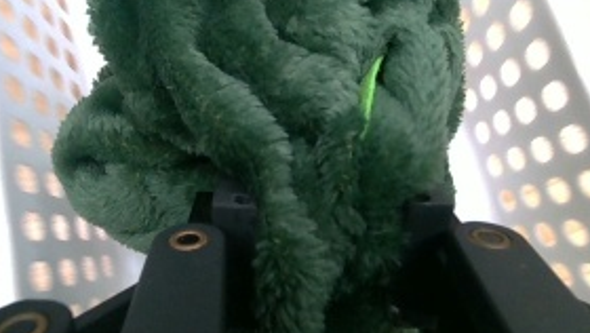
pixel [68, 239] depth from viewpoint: 14.4 cm
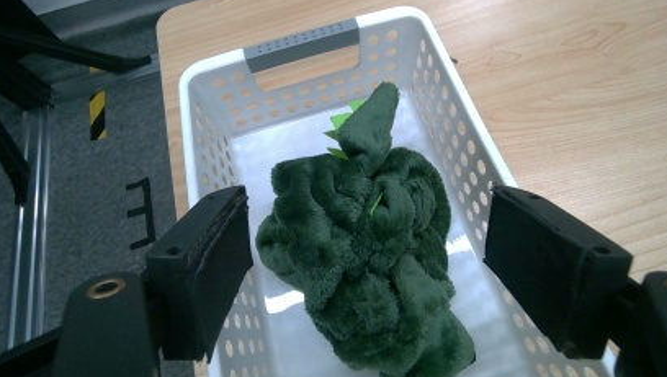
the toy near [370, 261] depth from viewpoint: 16.7 cm
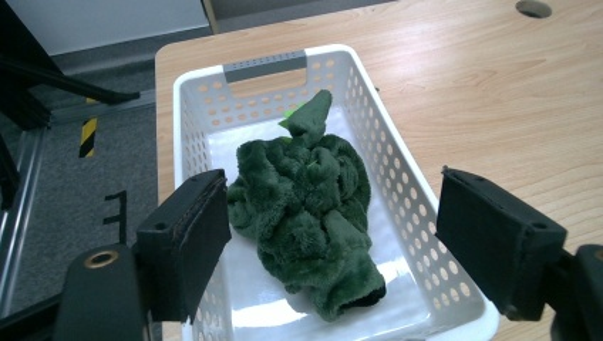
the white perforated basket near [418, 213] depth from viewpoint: 22.5 cm
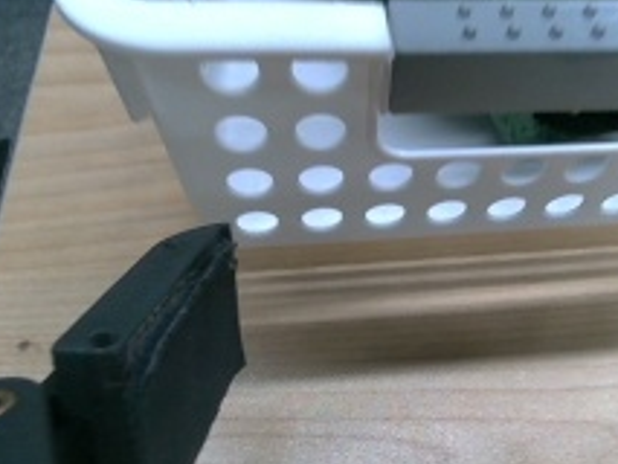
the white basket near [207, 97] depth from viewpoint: 10.2 cm
